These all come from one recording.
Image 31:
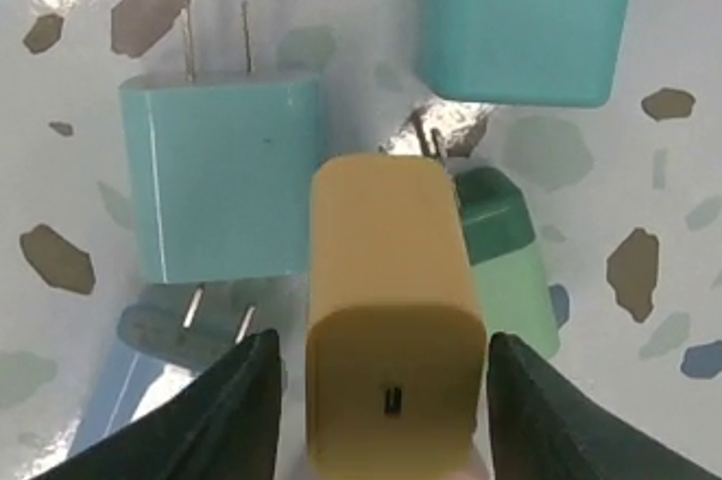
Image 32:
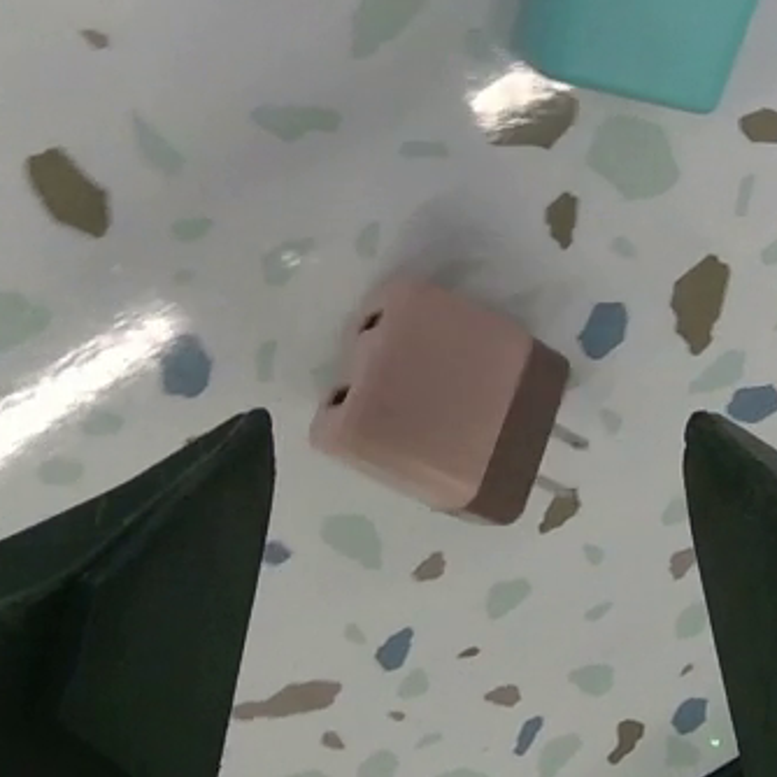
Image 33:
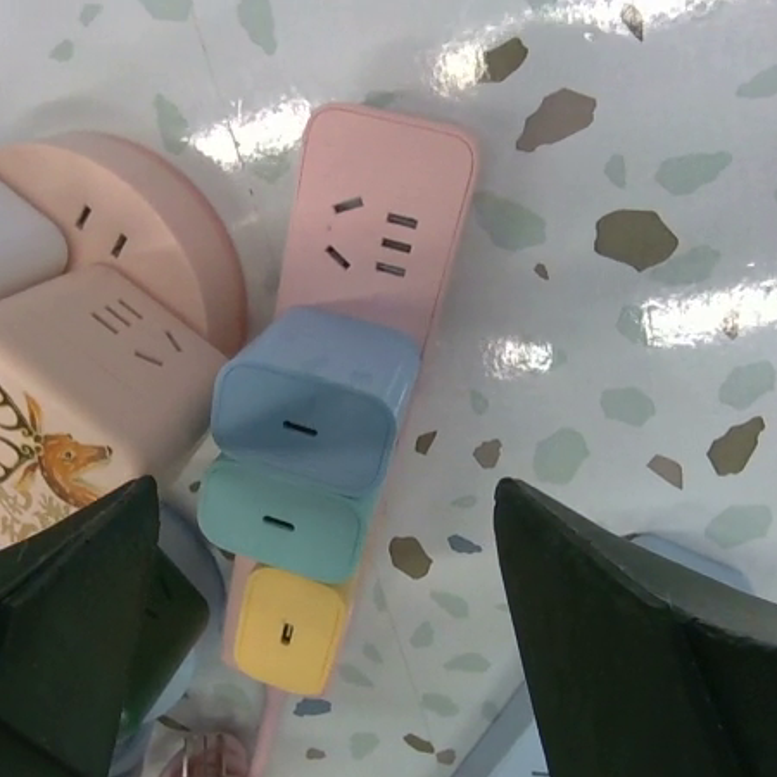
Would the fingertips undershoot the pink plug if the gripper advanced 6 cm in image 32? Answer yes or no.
No

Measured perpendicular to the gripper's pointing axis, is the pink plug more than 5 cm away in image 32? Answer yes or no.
No

